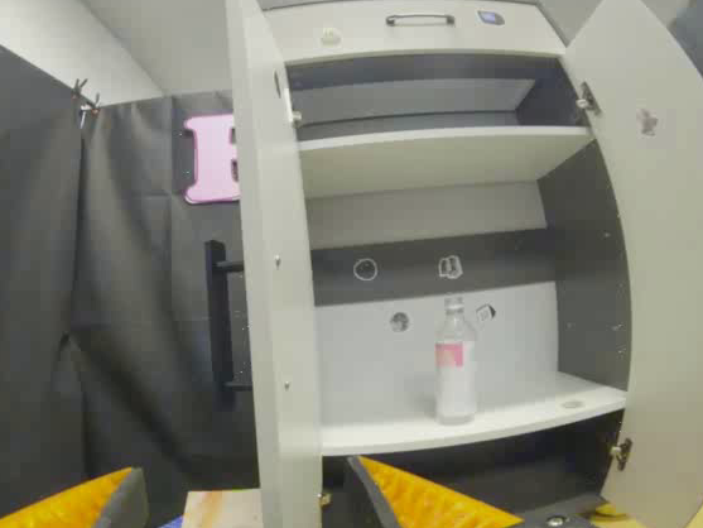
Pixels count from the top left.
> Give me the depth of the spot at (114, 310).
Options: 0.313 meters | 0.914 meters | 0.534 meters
0.914 meters
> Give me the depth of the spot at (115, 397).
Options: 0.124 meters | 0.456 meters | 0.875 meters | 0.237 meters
0.875 meters
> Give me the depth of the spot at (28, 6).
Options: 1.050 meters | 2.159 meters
1.050 meters
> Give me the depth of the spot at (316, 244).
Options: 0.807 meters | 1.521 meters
0.807 meters
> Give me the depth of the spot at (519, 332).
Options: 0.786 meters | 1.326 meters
0.786 meters
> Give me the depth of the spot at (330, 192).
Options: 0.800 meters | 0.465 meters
0.800 meters
